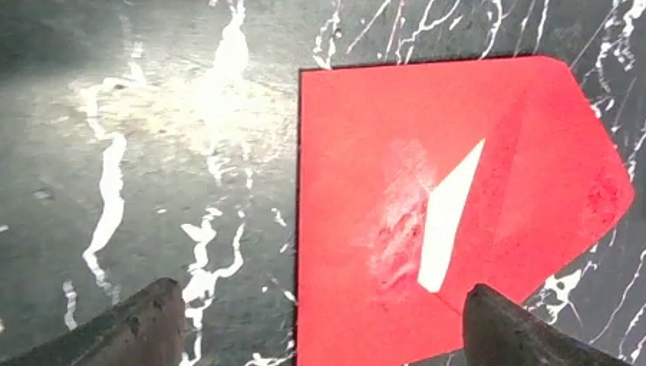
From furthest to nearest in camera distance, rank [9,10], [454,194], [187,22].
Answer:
[454,194] > [187,22] > [9,10]

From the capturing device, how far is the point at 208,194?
245 mm

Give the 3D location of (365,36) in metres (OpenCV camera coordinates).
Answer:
(0.016, -0.056, 0.241)

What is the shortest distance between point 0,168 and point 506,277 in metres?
0.249

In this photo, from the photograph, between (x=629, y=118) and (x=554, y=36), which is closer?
(x=554, y=36)

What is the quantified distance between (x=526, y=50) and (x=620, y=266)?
17.8 cm

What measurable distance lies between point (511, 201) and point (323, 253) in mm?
101

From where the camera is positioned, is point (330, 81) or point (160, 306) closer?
point (160, 306)

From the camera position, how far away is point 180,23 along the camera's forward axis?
8.36 inches

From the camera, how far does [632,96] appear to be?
0.315 metres

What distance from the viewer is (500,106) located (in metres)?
0.280

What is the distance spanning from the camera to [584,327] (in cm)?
39.5

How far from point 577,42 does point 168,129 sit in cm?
18.6

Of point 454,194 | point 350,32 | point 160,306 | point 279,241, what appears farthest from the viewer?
point 454,194

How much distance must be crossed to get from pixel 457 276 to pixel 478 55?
113 millimetres

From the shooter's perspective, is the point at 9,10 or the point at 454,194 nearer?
the point at 9,10

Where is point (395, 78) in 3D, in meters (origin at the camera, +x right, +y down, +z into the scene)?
(0.029, -0.042, 0.253)

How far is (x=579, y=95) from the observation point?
0.965 feet

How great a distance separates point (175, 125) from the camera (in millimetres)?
227

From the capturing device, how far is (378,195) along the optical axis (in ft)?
0.898

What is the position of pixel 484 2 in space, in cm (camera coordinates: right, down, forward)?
(6.6, -7.3, 25.6)

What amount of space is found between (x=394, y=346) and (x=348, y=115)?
0.135 m

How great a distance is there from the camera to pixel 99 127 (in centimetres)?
21.7
